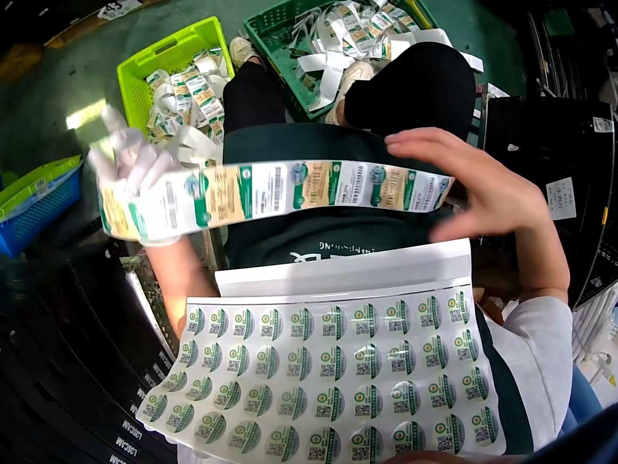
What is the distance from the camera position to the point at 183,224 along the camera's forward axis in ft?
0.757

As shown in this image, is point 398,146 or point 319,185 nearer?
point 398,146

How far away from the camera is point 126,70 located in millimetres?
572

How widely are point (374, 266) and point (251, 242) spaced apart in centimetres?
25.5

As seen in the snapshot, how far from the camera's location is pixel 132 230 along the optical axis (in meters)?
0.208

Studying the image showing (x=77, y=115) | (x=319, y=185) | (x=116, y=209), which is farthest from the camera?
(x=77, y=115)

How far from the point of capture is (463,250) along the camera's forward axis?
151 mm

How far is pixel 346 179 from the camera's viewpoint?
324mm

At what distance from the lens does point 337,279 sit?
0.604ft

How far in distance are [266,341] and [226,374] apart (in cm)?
3.6

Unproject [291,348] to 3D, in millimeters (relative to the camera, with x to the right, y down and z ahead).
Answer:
(-10, 74, 149)

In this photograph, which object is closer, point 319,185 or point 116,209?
point 116,209

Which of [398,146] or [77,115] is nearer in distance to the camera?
[398,146]

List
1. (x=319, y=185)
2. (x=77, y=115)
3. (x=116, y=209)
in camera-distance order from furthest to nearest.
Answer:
1. (x=77, y=115)
2. (x=319, y=185)
3. (x=116, y=209)

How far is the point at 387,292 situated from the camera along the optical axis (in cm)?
15.5

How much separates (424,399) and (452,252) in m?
0.097

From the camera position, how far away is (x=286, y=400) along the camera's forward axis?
122mm

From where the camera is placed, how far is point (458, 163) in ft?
0.580

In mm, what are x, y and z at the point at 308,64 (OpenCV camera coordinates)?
(9, -577, 737)

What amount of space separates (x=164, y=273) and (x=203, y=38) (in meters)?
0.815

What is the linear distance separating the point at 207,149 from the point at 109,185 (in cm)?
63.4

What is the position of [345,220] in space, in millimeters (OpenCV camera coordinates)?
(51, -16, 358)

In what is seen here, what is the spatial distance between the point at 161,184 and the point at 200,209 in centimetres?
4.9
